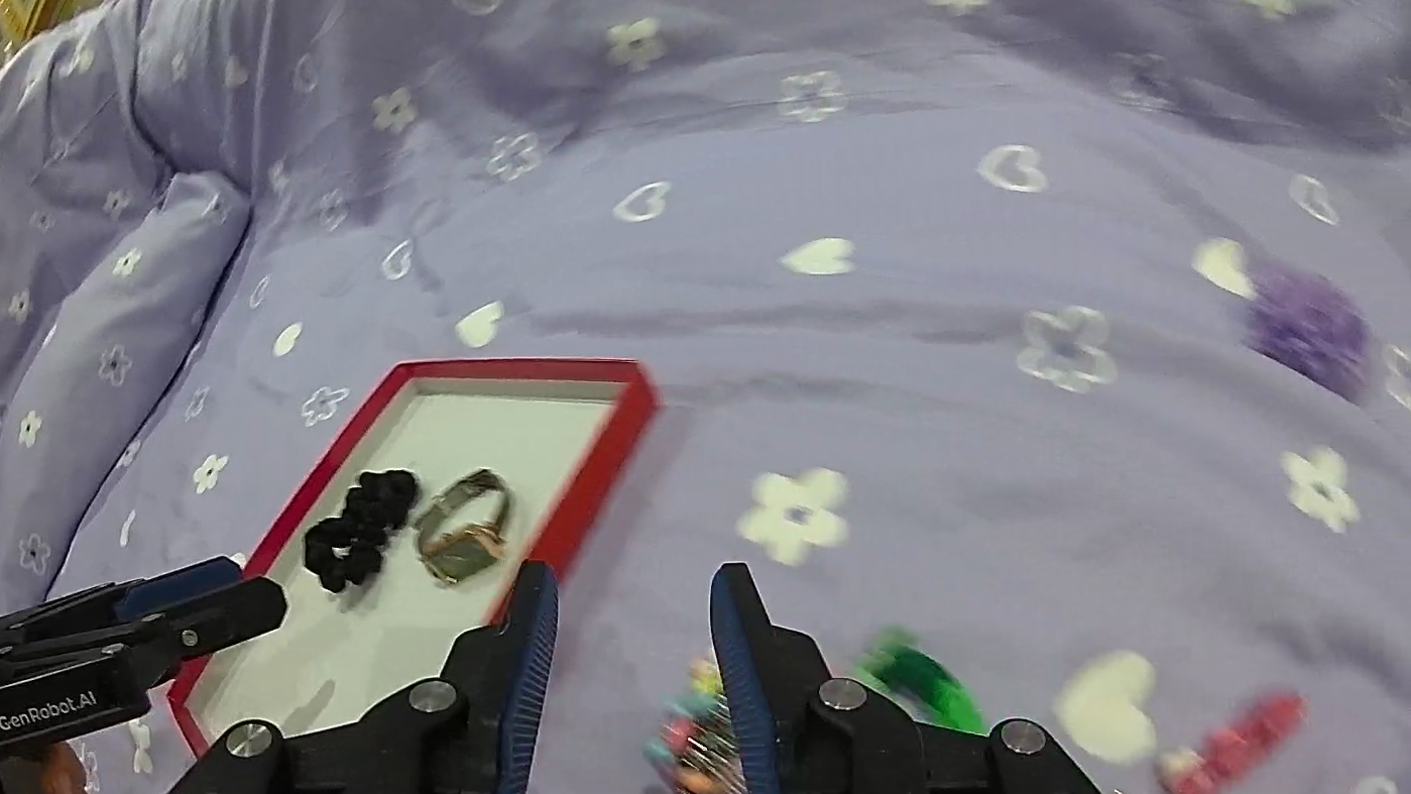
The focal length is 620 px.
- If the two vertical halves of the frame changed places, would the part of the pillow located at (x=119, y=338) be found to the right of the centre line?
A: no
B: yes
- B: yes
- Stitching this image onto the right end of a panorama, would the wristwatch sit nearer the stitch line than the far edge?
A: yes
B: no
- A: yes
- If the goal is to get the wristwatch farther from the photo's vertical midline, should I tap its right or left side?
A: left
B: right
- B: right
